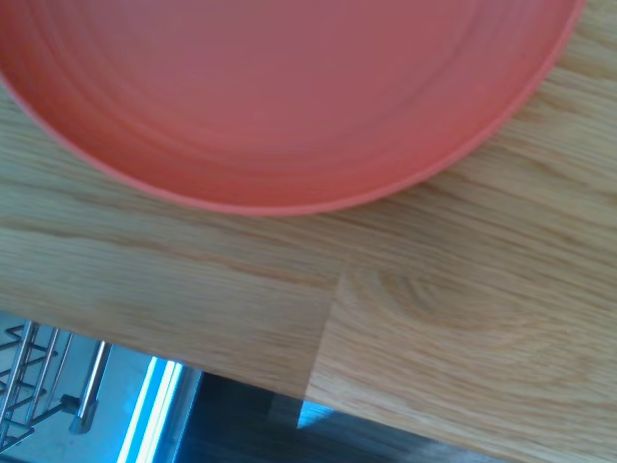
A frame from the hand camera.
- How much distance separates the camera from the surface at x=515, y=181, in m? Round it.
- Roughly 0.22 m.
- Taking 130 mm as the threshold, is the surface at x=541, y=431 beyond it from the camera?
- Yes
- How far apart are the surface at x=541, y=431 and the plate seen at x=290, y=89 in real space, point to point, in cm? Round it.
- 16 cm
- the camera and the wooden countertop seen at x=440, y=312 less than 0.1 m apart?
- No
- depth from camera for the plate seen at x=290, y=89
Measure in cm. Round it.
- About 22 cm from the camera.
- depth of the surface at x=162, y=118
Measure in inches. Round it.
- Its depth is about 9 in.
